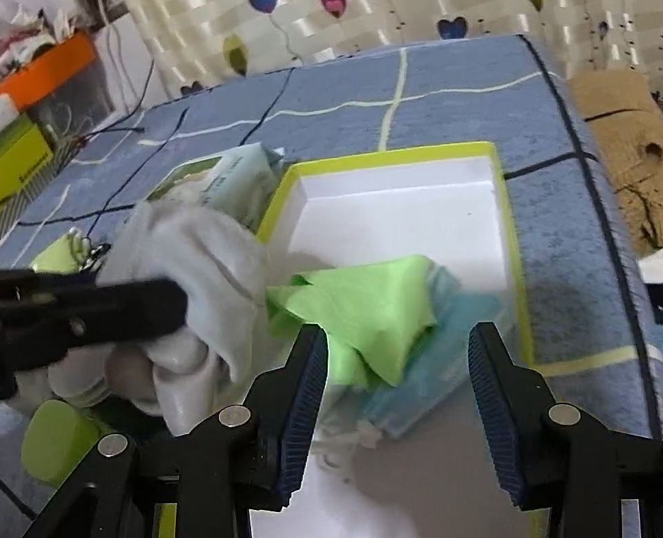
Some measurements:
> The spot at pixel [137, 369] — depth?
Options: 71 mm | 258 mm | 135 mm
135 mm
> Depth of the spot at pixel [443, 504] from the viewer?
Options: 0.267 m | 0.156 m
0.156 m
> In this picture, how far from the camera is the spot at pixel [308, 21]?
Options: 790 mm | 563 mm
563 mm
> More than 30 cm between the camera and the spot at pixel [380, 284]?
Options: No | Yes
No
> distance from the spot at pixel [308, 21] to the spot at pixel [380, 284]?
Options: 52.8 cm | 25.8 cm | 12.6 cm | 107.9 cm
52.8 cm
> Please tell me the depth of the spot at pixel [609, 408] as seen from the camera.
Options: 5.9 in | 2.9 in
5.9 in
